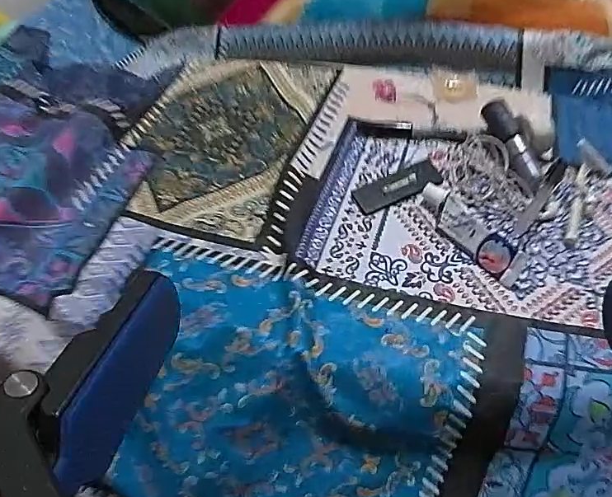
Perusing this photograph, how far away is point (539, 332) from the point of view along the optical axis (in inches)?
12.35

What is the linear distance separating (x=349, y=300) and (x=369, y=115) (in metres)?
0.193

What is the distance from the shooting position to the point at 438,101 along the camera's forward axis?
46.0 centimetres

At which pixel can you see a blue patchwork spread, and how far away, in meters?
(298, 395), 0.317 meters

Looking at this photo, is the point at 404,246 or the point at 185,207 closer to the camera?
the point at 404,246

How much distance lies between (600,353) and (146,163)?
39.2cm

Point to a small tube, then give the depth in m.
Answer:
[501,255], 0.339 m

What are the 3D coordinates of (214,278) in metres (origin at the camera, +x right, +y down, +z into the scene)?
(-0.065, 0.022, 0.357)

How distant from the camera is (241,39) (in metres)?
0.637

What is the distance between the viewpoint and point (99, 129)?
433 millimetres

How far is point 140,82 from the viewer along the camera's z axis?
1.646ft

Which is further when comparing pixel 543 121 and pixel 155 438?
pixel 543 121

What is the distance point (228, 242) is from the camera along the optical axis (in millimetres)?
376

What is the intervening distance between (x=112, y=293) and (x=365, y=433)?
19.6 cm

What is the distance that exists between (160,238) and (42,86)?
263 millimetres

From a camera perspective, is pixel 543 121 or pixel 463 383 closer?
pixel 463 383

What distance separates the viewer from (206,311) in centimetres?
33.4

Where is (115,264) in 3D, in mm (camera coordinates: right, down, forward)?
(-144, 17, 366)

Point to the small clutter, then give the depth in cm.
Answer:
(476, 193), 39.0 cm

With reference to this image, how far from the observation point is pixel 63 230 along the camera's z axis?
38.4cm
